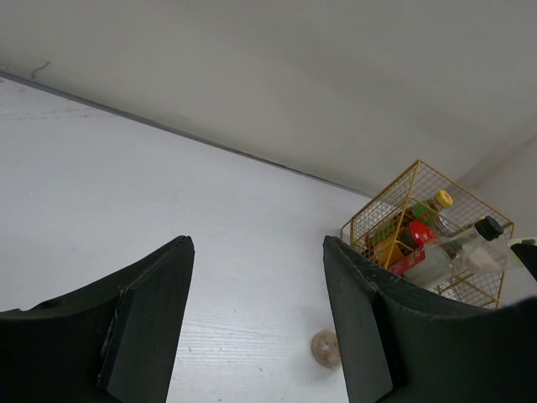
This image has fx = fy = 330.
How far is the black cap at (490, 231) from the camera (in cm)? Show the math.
True size ≈ 3.0 cm
Opposite edges: (482, 219), (495, 238)
Apparent size = sqrt((495 - 482)^2 + (238 - 219)^2) = 23 px
Distance = focal length * true size / apparent size = 330 * 3.0 / 23 = 43.0 cm
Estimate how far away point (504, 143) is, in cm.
85.7
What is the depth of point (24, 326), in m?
0.05
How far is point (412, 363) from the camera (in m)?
0.06
